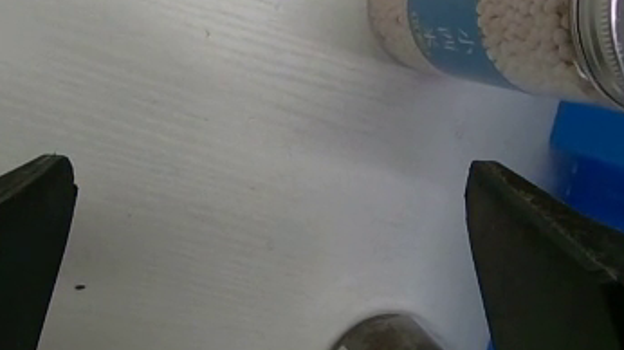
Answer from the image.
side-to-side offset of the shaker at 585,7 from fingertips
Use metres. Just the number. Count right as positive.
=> 0.076
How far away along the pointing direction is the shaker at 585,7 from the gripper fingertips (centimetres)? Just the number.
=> 4.3
